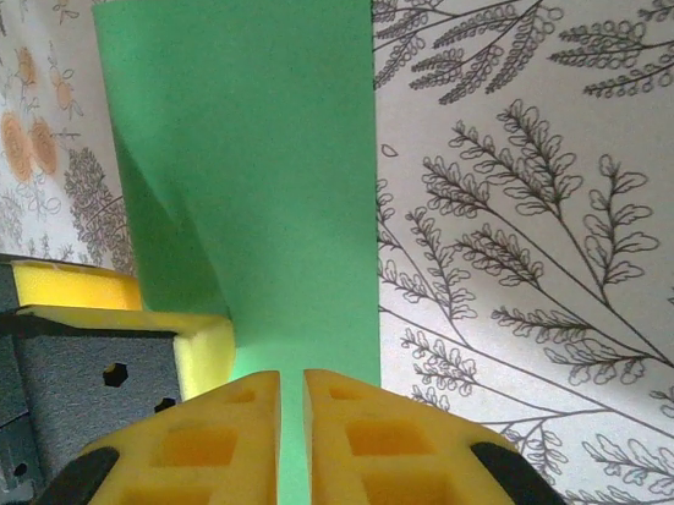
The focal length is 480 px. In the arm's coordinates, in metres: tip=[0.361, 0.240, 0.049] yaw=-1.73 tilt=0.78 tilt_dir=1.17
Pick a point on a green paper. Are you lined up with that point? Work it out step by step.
Green paper: at (240, 82)
Where the gripper would land if it went straight down: (391, 324)
Offset right in the image ≈ -0.050 m
Offset up in the image ≈ 0.059 m
Image right, in the arm's axes = (cos(yaw), sin(yaw)) = (cos(-1.73), sin(-1.73)) = (-0.159, -0.987)
Image up, in the arm's axes = (-sin(yaw), cos(yaw)) = (0.987, -0.159)
Move = offset right × image right + offset up × image up = -0.050 × (-0.159, -0.987) + 0.059 × (0.987, -0.159) = (0.066, 0.040) m
Target = tip + move = (0.361, 0.240) + (0.066, 0.040) = (0.427, 0.280) m
Distance to move = √(0.066² + 0.040²) = 0.077 m
Lined up (within 0.02 m)? 0.077 ≥ 0.02, so no
